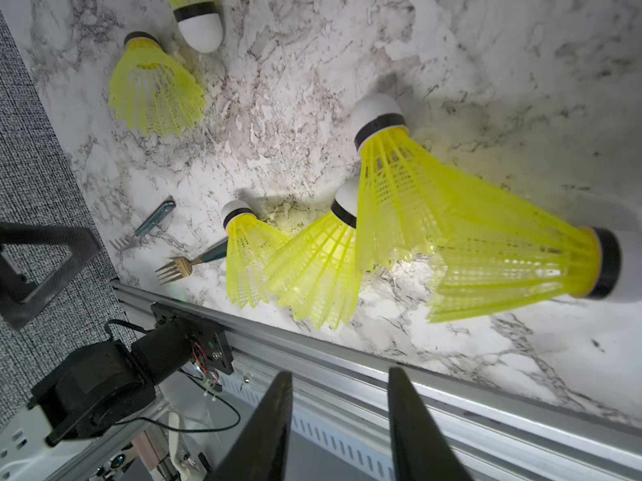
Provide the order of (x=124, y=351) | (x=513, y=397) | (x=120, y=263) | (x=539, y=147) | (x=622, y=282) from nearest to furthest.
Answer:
(x=622, y=282) < (x=539, y=147) < (x=513, y=397) < (x=124, y=351) < (x=120, y=263)

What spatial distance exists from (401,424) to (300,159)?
158mm

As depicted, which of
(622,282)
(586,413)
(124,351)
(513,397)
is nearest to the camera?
(622,282)

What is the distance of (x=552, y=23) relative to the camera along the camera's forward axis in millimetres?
95

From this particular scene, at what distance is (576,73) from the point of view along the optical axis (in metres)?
0.096

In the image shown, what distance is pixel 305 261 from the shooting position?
0.170 m

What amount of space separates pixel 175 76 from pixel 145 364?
1.075 ft

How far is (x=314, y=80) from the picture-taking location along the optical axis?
16.4 cm

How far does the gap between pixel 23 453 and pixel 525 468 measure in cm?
43.6

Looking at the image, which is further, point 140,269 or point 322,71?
point 140,269

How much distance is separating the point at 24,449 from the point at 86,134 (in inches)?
14.30

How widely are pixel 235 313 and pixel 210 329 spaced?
2.45 inches

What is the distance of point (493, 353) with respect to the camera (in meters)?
0.152

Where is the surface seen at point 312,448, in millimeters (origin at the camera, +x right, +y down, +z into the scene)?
(-9, 224, 324)

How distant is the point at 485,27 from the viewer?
0.107m

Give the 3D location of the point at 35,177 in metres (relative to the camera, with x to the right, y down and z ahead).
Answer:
(-0.530, -0.110, 0.543)

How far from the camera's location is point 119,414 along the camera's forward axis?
33.9cm

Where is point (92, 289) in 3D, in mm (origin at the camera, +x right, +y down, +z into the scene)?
(-476, 95, 609)

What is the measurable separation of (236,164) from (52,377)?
1.018 ft

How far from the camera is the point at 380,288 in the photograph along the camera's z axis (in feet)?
0.611

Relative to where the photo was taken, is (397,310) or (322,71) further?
(397,310)

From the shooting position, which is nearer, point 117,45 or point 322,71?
point 322,71

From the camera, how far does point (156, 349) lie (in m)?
0.383
